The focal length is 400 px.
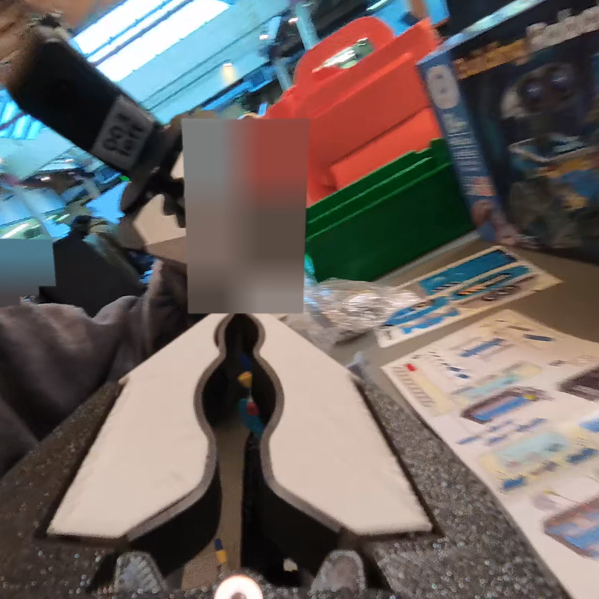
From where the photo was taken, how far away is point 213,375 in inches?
3.77

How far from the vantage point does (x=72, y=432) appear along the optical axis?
0.238 ft

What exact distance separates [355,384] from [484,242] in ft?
1.71

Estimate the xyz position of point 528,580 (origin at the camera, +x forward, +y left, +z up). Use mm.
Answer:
(58, -32, -41)

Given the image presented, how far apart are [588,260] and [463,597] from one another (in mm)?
444

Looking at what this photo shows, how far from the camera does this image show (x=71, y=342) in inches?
15.44

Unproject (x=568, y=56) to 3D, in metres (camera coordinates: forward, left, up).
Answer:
(0.331, -0.180, 0.163)

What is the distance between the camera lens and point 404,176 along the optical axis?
76.3 centimetres

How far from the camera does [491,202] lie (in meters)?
0.51

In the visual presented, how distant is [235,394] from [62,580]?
0.39 meters

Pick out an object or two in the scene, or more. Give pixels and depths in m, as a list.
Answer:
- instruction sheet (541,431): 0.257 m
- kit box (593,116): 0.339 m
- orange case (361,110): 0.736 m

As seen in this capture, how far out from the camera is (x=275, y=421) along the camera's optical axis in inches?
3.22

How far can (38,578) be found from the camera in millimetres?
48

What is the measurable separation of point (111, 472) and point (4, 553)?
1.9 cm

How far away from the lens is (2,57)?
421.9cm
